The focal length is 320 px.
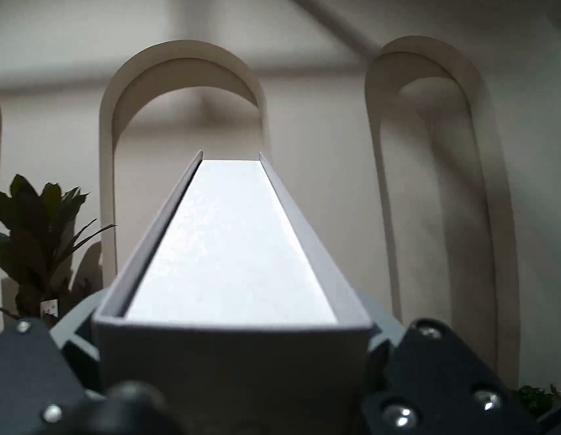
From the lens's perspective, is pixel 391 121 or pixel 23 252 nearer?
pixel 23 252

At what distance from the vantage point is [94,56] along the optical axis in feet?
4.332

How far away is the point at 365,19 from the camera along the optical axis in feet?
5.284

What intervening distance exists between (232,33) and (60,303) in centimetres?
146.8

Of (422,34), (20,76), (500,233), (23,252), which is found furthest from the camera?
(500,233)

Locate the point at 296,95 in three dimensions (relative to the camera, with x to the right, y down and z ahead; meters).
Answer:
(0.090, -0.586, 1.514)

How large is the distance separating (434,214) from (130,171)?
1658 millimetres

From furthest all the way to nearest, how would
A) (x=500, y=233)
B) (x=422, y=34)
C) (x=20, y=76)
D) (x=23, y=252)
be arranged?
1. (x=500, y=233)
2. (x=422, y=34)
3. (x=20, y=76)
4. (x=23, y=252)

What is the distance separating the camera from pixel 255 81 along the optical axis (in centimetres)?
151.2

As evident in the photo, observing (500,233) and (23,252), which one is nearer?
(23,252)

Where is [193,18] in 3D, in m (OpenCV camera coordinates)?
(-0.417, -0.986, 1.426)

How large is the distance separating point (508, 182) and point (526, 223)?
25.7 centimetres

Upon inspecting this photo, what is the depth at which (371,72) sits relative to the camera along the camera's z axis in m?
1.810

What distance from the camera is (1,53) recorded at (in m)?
1.221

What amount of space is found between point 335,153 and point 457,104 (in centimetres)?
97.5

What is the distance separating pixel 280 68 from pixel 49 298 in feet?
4.804

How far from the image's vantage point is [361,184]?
5.109 feet

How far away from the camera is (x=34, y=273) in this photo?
1092mm

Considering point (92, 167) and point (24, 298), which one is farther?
point (92, 167)

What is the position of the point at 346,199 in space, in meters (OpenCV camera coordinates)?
(0.312, -0.079, 1.538)

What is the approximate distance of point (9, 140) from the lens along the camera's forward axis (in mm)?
1229

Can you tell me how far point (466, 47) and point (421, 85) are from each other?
338 millimetres

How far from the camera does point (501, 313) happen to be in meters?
1.831
